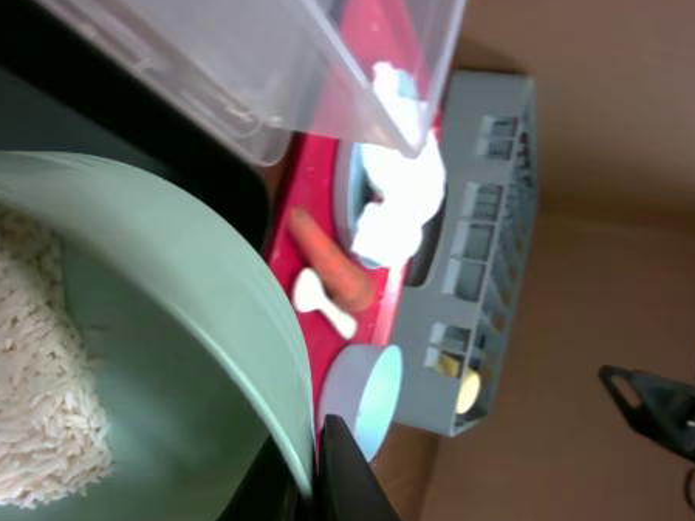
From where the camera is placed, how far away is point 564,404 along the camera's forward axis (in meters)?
1.03

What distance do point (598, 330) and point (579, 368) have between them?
0.283 feet

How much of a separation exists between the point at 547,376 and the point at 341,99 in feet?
3.19

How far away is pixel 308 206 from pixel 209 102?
13.7 cm

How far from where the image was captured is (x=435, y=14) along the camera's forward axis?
29.4 cm

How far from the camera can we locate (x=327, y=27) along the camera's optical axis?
6.68 inches

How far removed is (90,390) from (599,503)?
3.642 feet

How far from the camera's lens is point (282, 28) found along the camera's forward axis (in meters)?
0.18

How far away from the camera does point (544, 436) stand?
1.04 metres

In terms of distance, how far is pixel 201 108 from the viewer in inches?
10.21

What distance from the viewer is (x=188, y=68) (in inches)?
9.59

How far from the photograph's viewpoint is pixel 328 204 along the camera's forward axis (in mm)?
414

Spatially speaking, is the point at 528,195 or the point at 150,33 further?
the point at 528,195

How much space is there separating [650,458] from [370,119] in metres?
1.01

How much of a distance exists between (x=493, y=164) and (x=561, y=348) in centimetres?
55.6

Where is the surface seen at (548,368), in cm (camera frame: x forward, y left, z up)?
(105.4, -41.1, -22.2)

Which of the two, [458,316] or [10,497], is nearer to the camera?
[10,497]

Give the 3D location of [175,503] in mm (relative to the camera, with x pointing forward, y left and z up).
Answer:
(125, 44, -62)

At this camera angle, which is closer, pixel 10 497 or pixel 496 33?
pixel 10 497

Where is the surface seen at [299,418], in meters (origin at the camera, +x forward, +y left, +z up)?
(0.076, 0.007, -0.024)

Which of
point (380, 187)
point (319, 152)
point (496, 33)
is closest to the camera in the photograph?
point (319, 152)

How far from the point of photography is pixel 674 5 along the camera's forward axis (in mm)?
525

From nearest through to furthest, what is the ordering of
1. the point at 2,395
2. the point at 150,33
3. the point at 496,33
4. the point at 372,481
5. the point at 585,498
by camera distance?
the point at 372,481 → the point at 2,395 → the point at 150,33 → the point at 496,33 → the point at 585,498
